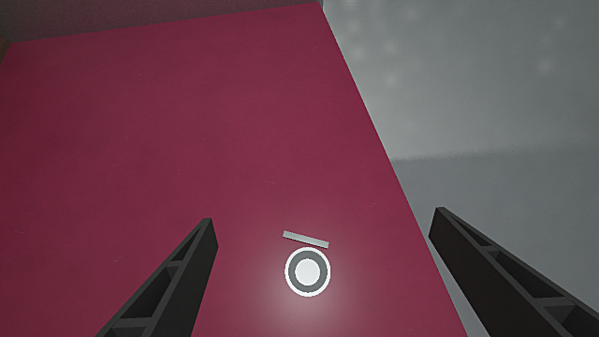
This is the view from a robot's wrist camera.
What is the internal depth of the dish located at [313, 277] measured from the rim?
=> 13 mm
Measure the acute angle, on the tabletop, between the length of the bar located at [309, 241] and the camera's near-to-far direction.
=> 74°
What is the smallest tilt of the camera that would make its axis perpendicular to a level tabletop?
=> 28°
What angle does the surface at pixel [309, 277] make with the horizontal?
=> 0°
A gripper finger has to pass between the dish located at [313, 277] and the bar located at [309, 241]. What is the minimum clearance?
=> 9 mm
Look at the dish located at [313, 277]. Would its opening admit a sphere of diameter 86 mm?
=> no
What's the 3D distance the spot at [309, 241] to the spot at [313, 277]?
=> 44 mm
